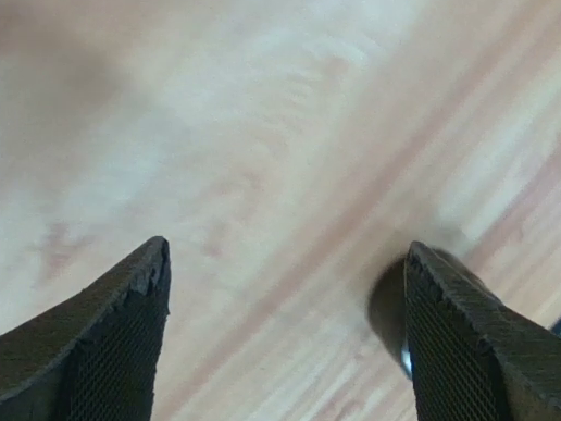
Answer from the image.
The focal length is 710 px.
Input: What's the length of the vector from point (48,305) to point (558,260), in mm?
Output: about 208 mm
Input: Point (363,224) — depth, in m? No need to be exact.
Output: about 0.27 m
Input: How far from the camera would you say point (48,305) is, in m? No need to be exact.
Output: about 0.24 m
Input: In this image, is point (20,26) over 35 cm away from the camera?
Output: no
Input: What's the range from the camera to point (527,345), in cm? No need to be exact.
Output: about 9 cm
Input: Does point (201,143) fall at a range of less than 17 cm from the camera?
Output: no
